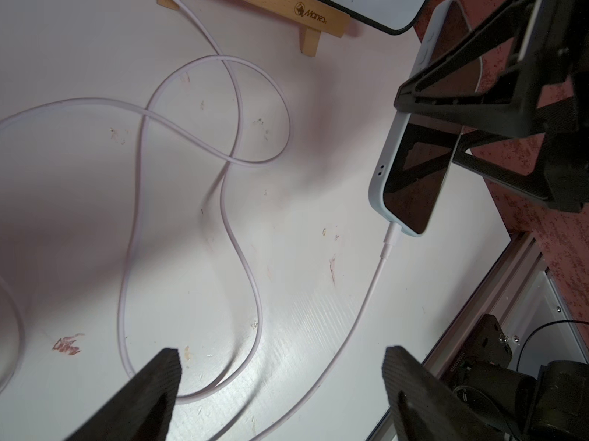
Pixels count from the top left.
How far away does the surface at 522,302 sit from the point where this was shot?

16.9 in.

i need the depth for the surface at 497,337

14.6 in.

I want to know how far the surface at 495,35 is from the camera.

5.3 in.

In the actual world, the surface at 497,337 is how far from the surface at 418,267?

6.5 in.

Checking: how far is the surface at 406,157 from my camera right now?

6.8 in.

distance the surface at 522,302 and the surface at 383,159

17.4 in.

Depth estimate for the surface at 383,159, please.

6.6 in.

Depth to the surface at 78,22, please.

7.8 in.

